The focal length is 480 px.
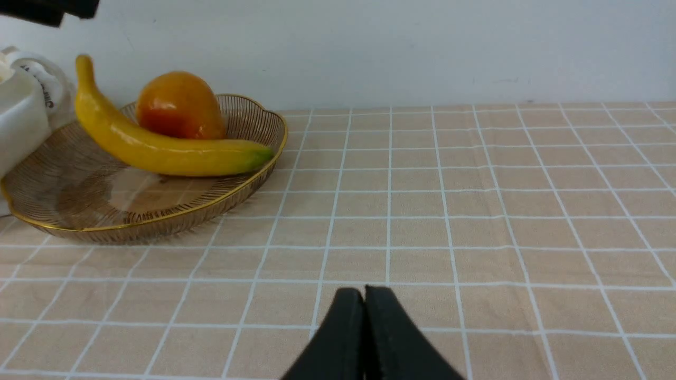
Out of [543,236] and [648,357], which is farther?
[543,236]

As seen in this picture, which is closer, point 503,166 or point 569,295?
point 569,295

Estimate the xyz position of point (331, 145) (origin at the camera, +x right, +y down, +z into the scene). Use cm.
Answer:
(-1.8, -5.7, 50.6)

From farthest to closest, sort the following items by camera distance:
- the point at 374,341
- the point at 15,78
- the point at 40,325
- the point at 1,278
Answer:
1. the point at 15,78
2. the point at 1,278
3. the point at 40,325
4. the point at 374,341

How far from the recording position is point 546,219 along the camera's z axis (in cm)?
38.7

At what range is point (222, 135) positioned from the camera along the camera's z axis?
1.615ft

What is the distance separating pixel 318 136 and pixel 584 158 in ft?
0.881

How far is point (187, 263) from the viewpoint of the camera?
0.360 meters

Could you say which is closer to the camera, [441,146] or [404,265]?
[404,265]

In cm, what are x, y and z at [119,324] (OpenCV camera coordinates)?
(-14.9, 8.2, 31.5)

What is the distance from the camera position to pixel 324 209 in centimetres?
41.1

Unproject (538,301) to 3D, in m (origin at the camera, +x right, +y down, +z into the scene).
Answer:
(0.125, 0.068, 0.316)

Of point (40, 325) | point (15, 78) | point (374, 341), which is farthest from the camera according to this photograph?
point (15, 78)

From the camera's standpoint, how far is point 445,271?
1.123ft

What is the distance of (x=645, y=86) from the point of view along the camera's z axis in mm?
545

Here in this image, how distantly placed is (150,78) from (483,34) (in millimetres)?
395

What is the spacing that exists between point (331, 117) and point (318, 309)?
297 millimetres

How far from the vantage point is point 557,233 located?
372mm

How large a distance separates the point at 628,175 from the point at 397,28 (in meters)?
0.273

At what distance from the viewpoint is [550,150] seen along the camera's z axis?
479mm

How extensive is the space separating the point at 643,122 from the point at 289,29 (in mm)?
399

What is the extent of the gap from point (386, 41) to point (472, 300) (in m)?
0.327

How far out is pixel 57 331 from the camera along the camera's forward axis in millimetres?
312
